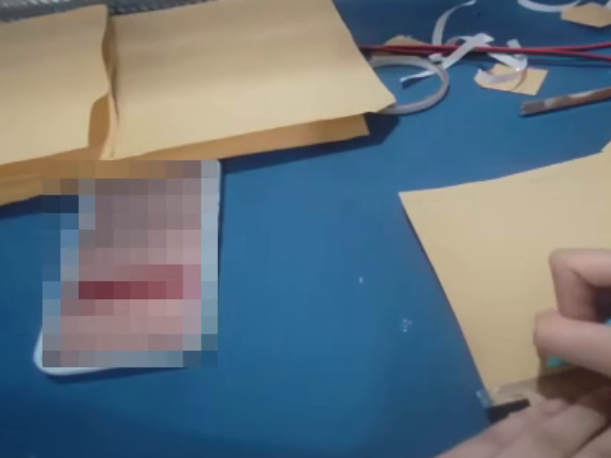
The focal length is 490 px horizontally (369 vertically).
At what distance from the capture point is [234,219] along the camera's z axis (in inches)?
12.44

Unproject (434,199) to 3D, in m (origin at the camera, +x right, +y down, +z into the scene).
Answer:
(0.075, -0.023, 0.275)

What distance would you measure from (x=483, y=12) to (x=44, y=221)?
0.415m

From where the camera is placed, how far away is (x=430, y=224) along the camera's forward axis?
266 millimetres

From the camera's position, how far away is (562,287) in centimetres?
19.3

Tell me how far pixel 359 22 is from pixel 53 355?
0.415 meters

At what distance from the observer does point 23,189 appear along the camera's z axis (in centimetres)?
30.2

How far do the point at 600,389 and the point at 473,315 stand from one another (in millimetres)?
66

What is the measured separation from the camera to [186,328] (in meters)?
0.256

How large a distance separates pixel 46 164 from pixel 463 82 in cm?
29.4

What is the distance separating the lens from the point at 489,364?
226 mm

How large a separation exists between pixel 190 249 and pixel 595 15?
42.1 centimetres

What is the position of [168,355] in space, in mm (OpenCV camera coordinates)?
(-63, 80, 258)

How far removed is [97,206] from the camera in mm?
296

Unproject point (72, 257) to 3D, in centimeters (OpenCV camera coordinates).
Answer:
(-12.6, 1.9, 29.7)

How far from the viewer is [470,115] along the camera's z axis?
334 mm

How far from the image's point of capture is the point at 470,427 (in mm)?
214
